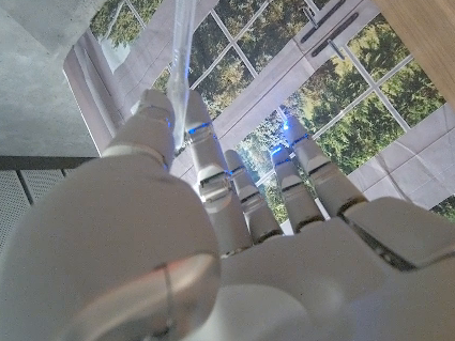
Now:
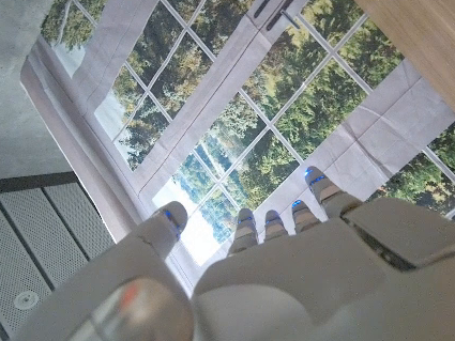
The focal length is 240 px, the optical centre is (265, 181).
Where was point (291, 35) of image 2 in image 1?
[335, 64]
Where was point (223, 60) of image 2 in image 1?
[264, 78]
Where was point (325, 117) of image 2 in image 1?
[360, 147]
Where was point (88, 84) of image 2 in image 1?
[128, 81]
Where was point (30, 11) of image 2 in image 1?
[83, 5]
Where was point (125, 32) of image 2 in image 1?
[172, 38]
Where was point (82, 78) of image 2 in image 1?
[124, 75]
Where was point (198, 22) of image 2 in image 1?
[245, 39]
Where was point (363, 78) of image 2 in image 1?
[402, 115]
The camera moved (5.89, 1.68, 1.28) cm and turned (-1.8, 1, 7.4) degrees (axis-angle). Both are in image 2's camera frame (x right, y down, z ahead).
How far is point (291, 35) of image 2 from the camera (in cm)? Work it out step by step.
Same point in image 1: (335, 64)
Lens distortion: small, but non-square pixels can throw off triangulation
Depth ≈ 53.7 cm
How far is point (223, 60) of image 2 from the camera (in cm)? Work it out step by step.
Same point in image 1: (264, 78)
Lens distortion: small, but non-square pixels can throw off triangulation
Depth ≈ 59.6 cm
